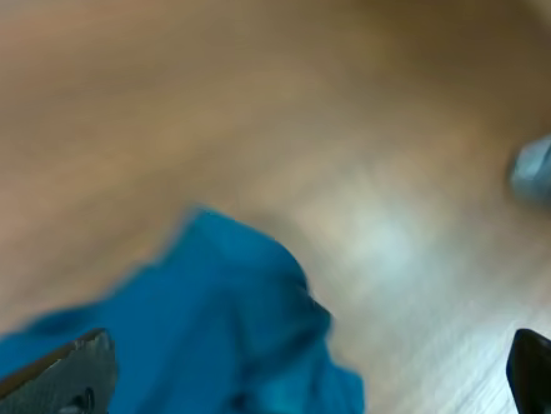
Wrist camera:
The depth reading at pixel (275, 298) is 32.9 cm.
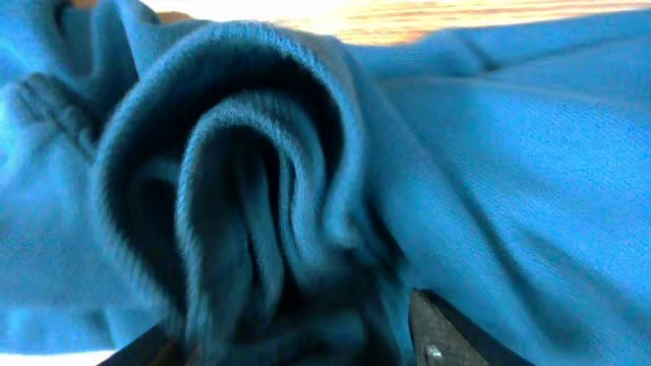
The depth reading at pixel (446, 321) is 7.1 cm.
